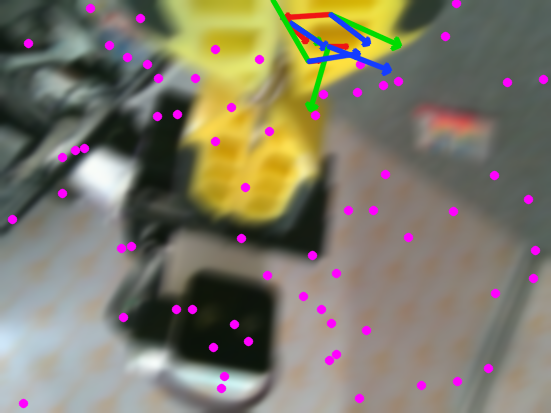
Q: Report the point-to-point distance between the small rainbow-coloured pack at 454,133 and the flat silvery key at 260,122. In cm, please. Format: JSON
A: {"estimate_cm": 59.5}
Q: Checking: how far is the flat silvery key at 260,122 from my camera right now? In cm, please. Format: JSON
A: {"estimate_cm": 10.5}
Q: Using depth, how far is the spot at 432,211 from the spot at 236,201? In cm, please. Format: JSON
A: {"estimate_cm": 80.5}
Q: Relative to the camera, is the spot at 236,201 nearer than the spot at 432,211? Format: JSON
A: {"estimate": true}
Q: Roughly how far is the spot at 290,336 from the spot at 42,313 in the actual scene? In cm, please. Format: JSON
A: {"estimate_cm": 50.9}
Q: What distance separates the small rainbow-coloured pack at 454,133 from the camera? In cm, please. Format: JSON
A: {"estimate_cm": 59.7}
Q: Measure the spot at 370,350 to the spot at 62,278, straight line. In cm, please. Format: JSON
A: {"estimate_cm": 67.2}
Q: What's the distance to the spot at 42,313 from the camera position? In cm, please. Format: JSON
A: {"estimate_cm": 70.3}
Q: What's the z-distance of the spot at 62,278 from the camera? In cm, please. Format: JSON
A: {"estimate_cm": 72.3}
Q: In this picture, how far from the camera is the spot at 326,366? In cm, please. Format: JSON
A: {"estimate_cm": 72.9}
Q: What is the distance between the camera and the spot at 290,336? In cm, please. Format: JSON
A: {"estimate_cm": 73.8}
